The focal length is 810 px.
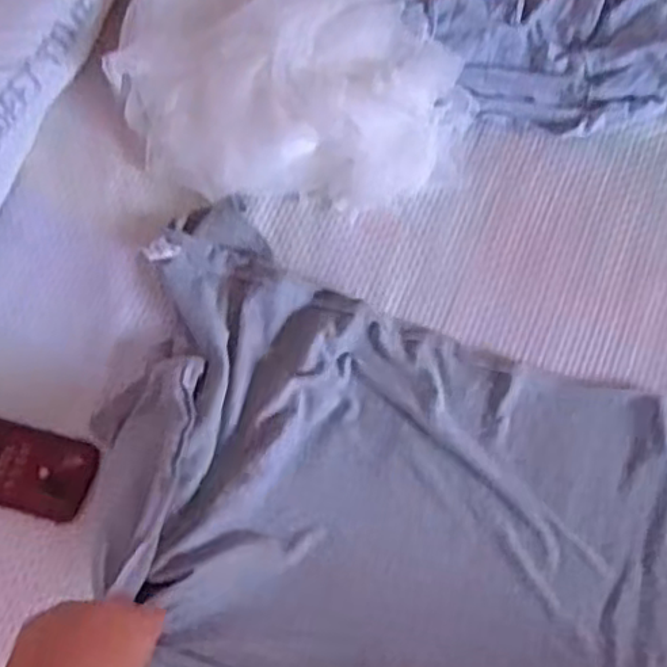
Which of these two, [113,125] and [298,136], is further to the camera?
[113,125]

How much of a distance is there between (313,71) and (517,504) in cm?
49.2

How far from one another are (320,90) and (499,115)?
23.1 centimetres

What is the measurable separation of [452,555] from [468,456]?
3.92 inches

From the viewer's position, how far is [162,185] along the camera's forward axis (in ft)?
3.045

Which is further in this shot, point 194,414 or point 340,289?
point 340,289

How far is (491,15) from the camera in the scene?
965 millimetres

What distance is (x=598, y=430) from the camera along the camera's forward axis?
32.37 inches

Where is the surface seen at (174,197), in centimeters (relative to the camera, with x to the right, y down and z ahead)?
(-18.3, -15.7, 93.4)

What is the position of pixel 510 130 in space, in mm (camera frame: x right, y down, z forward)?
(208, -238, 937)

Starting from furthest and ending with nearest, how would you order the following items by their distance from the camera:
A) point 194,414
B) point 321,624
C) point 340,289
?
1. point 340,289
2. point 194,414
3. point 321,624

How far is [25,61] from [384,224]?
0.442 m

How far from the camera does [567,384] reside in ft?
2.746

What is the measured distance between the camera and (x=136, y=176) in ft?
3.129

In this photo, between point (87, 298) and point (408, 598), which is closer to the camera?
point (408, 598)

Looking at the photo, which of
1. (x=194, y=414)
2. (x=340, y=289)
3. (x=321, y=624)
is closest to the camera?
(x=321, y=624)

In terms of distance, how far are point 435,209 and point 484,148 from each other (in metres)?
0.097

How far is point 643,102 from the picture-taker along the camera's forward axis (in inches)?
36.20

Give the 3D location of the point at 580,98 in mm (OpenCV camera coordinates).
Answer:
(290, -276, 934)

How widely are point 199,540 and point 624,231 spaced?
56.3 cm

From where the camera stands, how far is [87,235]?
0.944 meters

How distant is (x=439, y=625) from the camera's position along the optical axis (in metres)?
0.753

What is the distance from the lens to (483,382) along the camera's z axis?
84.3 centimetres
